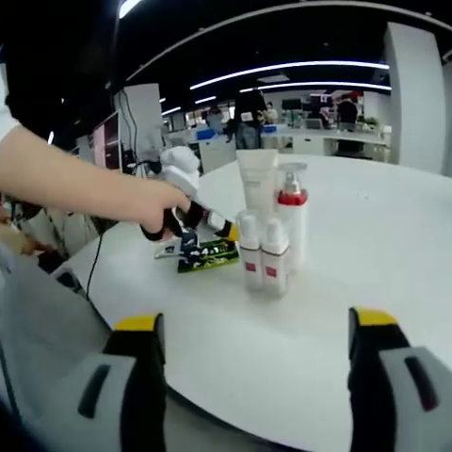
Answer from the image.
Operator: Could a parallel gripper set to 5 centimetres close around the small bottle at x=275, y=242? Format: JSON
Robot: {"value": true}
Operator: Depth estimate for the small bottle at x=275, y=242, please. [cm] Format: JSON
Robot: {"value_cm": 22.3}
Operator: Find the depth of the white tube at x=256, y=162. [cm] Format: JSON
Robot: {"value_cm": 25.1}
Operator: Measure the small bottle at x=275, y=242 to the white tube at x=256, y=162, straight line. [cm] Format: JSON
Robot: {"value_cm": 10.8}
